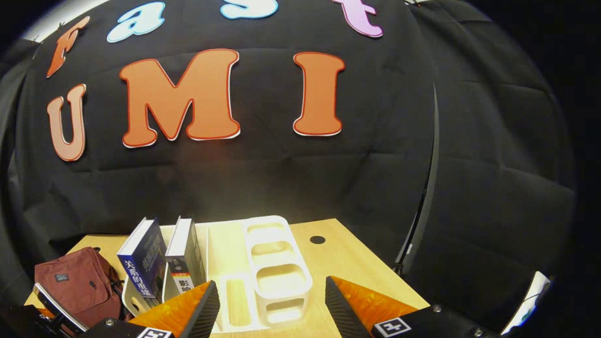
Q1. Please compute the straight-line distance between the spot at pixel x=386, y=292 and the bookshelf at x=261, y=277.
[a] 53.9 cm [b] 33.4 cm [c] 87.2 cm [d] 141.0 cm
A1. b

Q2. Looking at this photo, what's the depth of the spot at pixel x=337, y=154?
[a] 110.0 cm [b] 292.0 cm [c] 179.2 cm [d] 67.5 cm
A2. d

Q3. I need the actual distance from the spot at pixel x=204, y=125 to the spot at pixel x=337, y=154, not the on-screen one.
[a] 41.2 cm [b] 176.3 cm [c] 85.2 cm [d] 19.9 cm
A3. a

Q4. Please report the distance between the lens and the spot at pixel x=386, y=292.
[a] 40.9 cm [b] 26.7 cm [c] 17.4 cm
A4. a

Q5. How far would I have to move to get from the spot at pixel x=333, y=38 to the spot at pixel x=377, y=218 in a straight line?
[a] 78.6 cm [b] 131.1 cm
A5. a

Q6. Is it the case that the bookshelf at x=261, y=277 lies farther from the camera than the spot at pixel x=333, y=38?
[a] No [b] Yes
A6. a

Q7. Would the spot at pixel x=204, y=125 be farther from the viewpoint than the spot at pixel x=377, y=218?
[a] No [b] Yes
A7. a

Q8. depth from camera for the spot at pixel x=232, y=202
[a] 63.5 cm [b] 40.6 cm
A8. a

